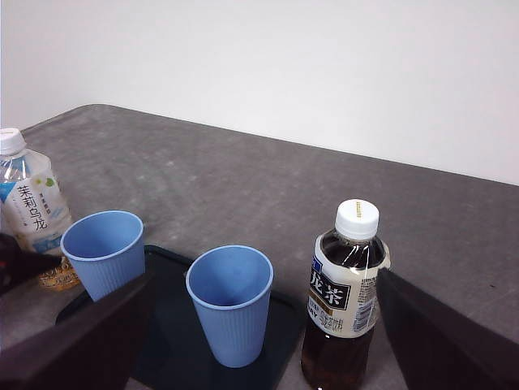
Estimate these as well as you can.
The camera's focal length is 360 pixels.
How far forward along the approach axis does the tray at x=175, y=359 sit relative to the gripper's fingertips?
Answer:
About 197 millimeters.
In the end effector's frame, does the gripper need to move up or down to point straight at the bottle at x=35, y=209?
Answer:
Down.
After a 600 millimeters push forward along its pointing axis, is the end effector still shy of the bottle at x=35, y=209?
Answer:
No.
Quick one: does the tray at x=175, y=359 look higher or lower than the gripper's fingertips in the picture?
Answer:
Lower.
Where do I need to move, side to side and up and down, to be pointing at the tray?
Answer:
Left by 97 millimeters / down by 234 millimeters.
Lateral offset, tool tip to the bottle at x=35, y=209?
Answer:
Left by 252 millimeters.
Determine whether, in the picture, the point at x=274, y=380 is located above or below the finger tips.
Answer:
Below.
